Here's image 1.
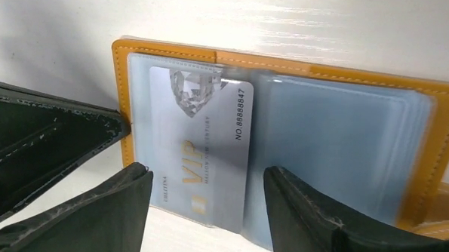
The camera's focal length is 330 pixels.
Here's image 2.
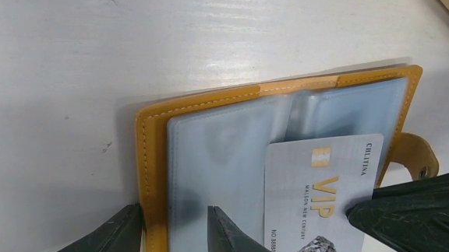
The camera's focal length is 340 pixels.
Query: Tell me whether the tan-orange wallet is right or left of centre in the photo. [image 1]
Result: Right.
